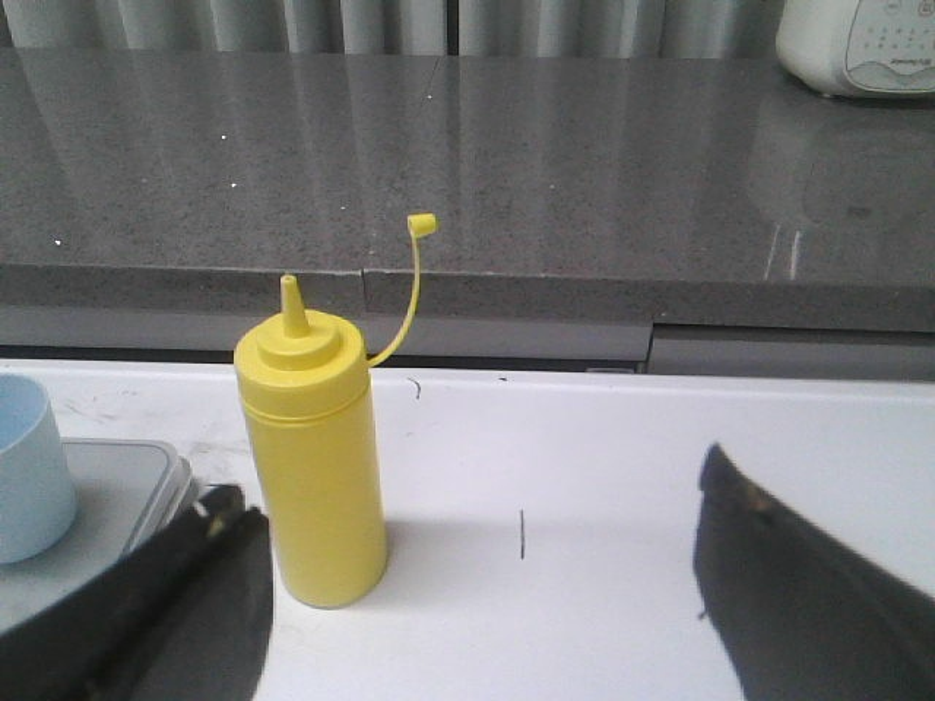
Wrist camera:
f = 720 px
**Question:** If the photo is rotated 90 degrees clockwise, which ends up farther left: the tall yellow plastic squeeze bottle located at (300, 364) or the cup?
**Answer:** the cup

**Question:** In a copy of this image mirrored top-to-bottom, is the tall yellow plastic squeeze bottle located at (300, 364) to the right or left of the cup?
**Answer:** right

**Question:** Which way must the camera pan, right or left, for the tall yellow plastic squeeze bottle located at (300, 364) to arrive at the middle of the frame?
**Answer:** left

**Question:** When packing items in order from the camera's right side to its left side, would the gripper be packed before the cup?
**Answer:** yes

